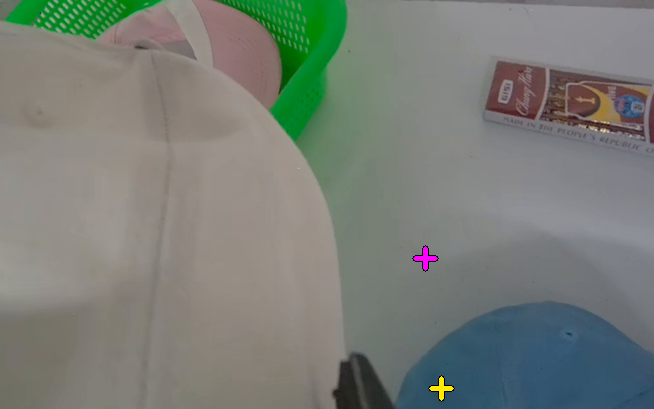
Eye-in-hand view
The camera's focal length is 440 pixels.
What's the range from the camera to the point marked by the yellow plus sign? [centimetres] about 23.7cm
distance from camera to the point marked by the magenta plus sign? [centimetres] about 35.0cm
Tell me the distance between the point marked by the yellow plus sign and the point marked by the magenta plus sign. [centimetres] about 12.4cm
